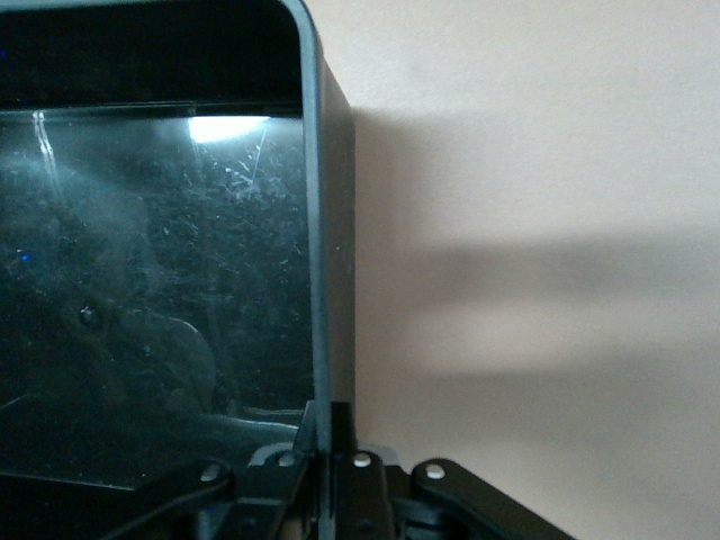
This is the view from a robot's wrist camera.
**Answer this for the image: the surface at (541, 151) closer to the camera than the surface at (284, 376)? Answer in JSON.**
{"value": true}

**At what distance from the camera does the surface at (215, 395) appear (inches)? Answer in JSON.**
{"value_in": 9.7}

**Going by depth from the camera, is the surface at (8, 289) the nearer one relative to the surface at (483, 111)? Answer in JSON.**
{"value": false}

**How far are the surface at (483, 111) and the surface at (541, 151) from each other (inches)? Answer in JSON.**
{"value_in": 1.3}

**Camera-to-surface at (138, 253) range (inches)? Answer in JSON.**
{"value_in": 9.2}

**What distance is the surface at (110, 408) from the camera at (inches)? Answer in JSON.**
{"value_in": 10.1}

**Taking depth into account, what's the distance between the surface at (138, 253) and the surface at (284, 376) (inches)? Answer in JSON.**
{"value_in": 4.0}

